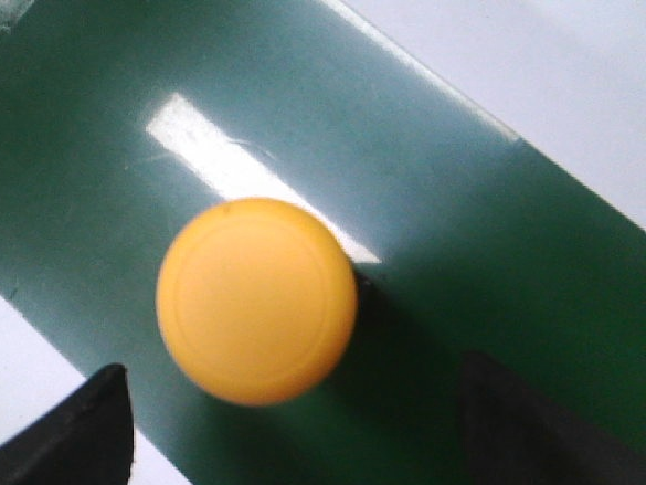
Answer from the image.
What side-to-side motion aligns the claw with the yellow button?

left: 9 mm

